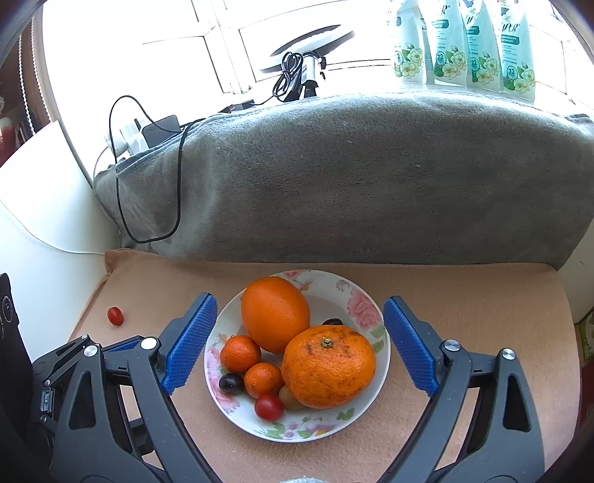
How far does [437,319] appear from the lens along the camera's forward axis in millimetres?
187

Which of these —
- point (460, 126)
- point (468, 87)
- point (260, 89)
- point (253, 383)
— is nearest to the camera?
point (460, 126)

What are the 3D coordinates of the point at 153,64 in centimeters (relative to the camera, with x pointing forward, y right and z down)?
(48.6, -48.8, -57.1)

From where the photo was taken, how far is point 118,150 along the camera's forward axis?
0.254 m

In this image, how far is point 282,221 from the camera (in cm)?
22.2

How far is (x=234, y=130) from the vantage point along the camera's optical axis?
18.2 centimetres

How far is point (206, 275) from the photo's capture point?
0.319 meters

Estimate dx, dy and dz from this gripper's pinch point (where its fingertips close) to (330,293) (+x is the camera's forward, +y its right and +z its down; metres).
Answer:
(0.100, 0.032, 0.024)

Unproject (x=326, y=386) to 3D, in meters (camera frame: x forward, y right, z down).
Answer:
(0.122, 0.018, 0.097)

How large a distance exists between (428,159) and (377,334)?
0.150m

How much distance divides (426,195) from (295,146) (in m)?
0.114

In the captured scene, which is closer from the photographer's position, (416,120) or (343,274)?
(416,120)

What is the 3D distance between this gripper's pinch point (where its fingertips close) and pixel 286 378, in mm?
69

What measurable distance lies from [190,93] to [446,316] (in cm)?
96.2

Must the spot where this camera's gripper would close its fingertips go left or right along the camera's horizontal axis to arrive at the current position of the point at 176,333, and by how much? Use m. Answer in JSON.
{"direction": "left", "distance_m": 0.050}

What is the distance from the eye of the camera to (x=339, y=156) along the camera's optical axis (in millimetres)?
165

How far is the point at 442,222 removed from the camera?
0.180 metres

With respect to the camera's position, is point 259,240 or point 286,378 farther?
point 259,240

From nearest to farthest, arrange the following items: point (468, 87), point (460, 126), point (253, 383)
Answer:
point (460, 126) → point (253, 383) → point (468, 87)

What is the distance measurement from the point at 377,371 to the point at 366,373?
3.3 centimetres

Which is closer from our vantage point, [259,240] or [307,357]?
[307,357]

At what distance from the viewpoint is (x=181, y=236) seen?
0.970 feet

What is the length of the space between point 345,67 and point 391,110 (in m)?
0.793

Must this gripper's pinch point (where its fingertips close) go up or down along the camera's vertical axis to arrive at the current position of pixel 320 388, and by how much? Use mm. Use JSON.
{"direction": "down", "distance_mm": 62}

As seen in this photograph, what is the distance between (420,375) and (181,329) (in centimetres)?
9.4

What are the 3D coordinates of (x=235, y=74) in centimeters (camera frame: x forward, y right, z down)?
(77.1, -26.9, -67.8)

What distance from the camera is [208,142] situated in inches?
7.69
